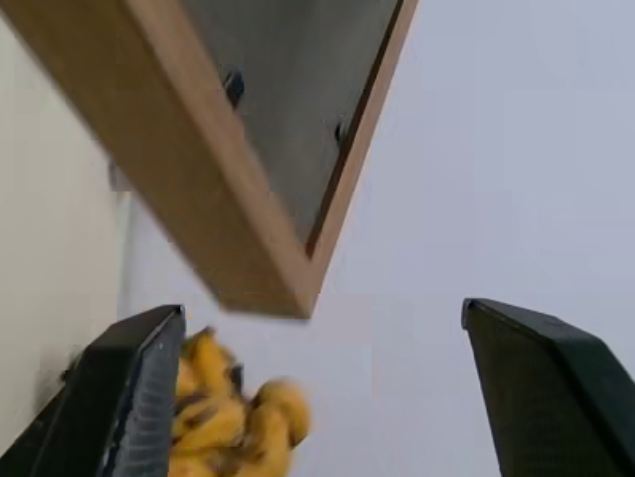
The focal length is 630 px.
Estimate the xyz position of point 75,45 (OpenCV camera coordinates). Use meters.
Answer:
(-0.035, -0.028, 0.089)

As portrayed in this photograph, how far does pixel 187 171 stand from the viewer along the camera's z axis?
0.105m

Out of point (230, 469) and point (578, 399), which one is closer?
point (578, 399)

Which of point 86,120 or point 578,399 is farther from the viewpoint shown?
point 86,120

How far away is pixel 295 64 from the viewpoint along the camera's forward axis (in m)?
0.137

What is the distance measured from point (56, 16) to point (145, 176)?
30 mm

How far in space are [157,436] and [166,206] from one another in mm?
48

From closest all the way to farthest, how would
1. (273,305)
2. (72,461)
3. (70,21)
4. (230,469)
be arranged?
(72,461) → (70,21) → (273,305) → (230,469)

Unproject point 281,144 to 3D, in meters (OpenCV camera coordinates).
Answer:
(-0.007, -0.019, 0.127)

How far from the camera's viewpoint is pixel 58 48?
0.090 meters

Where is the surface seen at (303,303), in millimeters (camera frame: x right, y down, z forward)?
(-3, 14, 132)

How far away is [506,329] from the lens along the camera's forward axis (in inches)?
3.56

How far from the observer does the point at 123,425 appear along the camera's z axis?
0.065 meters

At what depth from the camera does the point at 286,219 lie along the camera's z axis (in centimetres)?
12.7

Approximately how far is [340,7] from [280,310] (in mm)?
83

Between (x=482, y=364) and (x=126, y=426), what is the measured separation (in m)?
0.061

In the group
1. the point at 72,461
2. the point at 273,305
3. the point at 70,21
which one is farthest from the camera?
the point at 273,305

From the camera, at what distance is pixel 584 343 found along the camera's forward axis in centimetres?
7.7

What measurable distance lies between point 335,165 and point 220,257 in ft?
0.164

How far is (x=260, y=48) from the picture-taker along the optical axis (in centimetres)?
12.0

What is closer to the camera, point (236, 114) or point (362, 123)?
point (236, 114)

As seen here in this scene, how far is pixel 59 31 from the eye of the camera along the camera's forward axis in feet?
0.288
